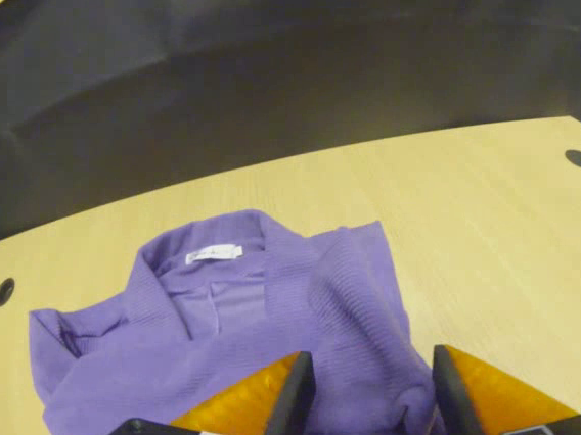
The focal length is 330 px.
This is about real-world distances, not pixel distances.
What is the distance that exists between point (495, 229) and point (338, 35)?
13.26 inches

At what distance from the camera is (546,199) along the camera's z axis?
294 millimetres

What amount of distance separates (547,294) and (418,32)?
16.17 inches

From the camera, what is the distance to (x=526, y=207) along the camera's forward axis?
29.2cm

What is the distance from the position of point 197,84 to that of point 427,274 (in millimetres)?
382

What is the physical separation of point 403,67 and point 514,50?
210 mm

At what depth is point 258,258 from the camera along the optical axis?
0.294 metres

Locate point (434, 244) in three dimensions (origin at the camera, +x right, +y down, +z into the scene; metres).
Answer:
(0.134, 0.029, 0.285)

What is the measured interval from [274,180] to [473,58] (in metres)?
0.371

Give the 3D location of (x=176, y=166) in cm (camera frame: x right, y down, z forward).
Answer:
(-17.8, -8.6, 47.8)

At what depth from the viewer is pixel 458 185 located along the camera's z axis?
1.141 ft

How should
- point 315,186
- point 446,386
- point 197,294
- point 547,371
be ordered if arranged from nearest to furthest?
point 446,386 → point 547,371 → point 197,294 → point 315,186

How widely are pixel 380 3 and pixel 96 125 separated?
0.438m

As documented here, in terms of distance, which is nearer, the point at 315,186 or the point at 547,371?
the point at 547,371

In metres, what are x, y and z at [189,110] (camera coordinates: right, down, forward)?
(-0.147, -0.165, 0.421)

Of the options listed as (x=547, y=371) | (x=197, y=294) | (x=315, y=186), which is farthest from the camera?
(x=315, y=186)

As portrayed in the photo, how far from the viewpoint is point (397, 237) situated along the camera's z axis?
0.304 m

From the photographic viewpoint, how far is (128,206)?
0.464 meters

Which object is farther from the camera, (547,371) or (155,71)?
(155,71)

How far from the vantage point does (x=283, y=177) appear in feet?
1.432

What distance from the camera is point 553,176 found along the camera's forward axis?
12.79 inches

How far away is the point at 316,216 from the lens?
1.162 feet
